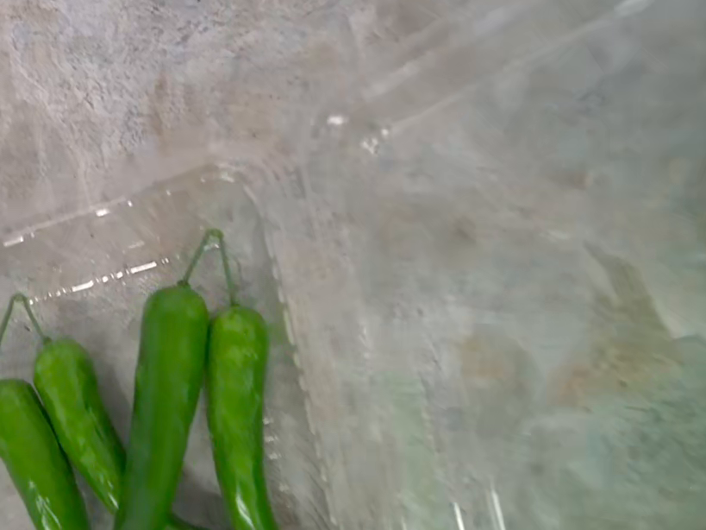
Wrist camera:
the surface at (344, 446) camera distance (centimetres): 21.3
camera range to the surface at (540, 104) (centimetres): 23.3
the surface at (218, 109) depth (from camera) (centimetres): 22.2
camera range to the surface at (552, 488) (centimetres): 21.9
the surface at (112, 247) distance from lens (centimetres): 21.1
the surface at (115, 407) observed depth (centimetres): 20.4
